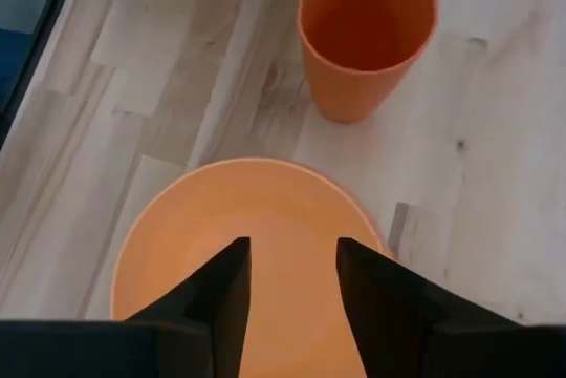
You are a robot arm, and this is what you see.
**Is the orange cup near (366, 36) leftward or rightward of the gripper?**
right

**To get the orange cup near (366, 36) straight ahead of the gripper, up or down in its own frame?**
up

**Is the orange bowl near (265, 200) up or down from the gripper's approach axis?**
down

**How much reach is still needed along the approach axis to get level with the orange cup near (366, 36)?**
19.1 centimetres

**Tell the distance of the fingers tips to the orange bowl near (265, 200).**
15.2 centimetres

